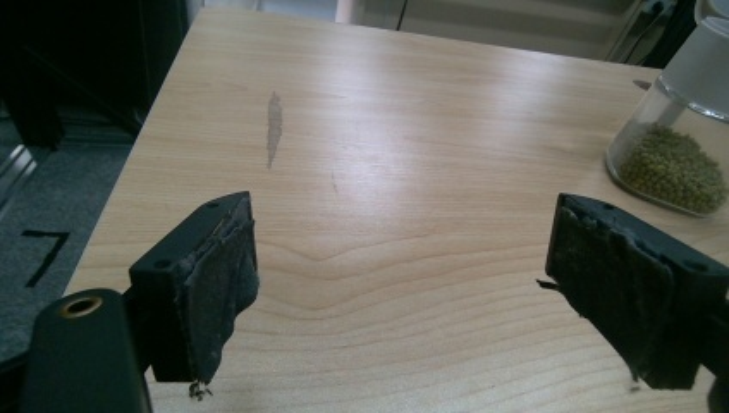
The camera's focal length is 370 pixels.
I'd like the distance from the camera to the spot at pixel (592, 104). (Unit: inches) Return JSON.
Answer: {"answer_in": 15.3}
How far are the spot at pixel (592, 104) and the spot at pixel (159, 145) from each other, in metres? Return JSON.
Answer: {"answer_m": 0.403}
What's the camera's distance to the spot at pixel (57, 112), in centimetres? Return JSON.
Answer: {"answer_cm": 112.4}
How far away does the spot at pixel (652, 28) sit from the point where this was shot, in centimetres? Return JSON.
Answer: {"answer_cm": 141.9}
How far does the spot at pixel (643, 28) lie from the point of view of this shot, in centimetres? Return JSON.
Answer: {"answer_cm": 142.4}
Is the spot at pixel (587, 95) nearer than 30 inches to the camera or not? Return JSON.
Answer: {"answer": true}
